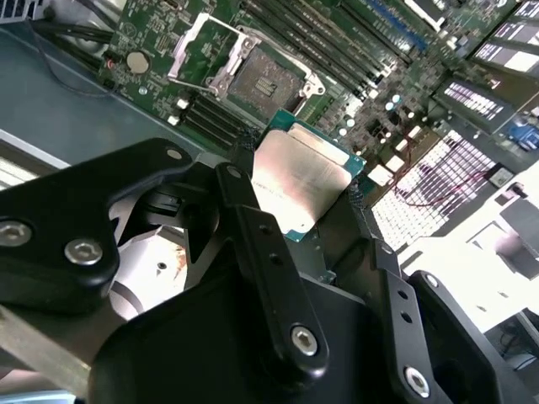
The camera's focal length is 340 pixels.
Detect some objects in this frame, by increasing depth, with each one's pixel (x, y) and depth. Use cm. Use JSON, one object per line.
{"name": "black RAM slot", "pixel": [355, 16], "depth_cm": 29.5}
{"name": "black RAM slot", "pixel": [320, 46], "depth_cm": 31.1}
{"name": "black RAM slot", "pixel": [376, 67], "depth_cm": 31.8}
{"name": "black RAM slot", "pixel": [324, 66], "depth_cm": 31.9}
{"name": "green computer motherboard", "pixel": [362, 73], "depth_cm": 32.0}
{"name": "black RAM slot", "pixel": [199, 115], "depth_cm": 34.5}
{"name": "black RAM slot", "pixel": [194, 125], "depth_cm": 35.0}

